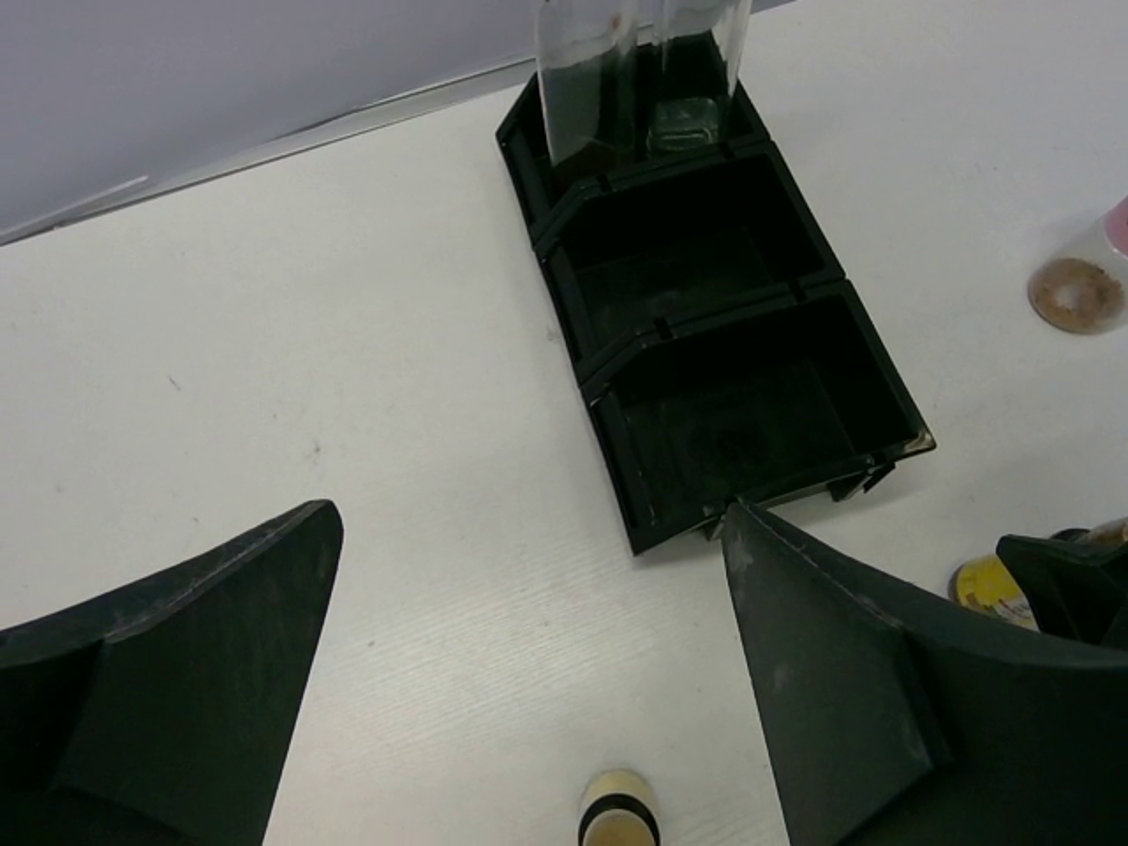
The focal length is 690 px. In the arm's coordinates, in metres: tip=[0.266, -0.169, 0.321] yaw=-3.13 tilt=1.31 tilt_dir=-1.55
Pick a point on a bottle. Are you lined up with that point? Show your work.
Bottle: pixel (586, 36)
Spot straight below the gripper: (570, 666)
Gap right in the picture ≈ 0.016 m
Gap up in the picture ≈ 0.329 m
Picture right, in the arm's axes = (cos(yaw), sin(yaw)) = (cos(-3.13), sin(-3.13)) = (-1.000, -0.012)
Picture up, in the arm's axes = (-sin(yaw), cos(yaw)) = (0.012, -1.000)
Move = gap right * picture right + gap up * picture up = 0.016 * (-1.000, -0.012) + 0.329 * (0.012, -1.000) = (-0.012, -0.329) m
New position = tip + move = (0.266, -0.169) + (-0.012, -0.329) = (0.254, -0.498) m
Distance to move = sqrt((-0.012)^2 + (-0.329)^2) = 0.329 m
Lined up (within 0.02 m)? 0.329 >= 0.02, so no
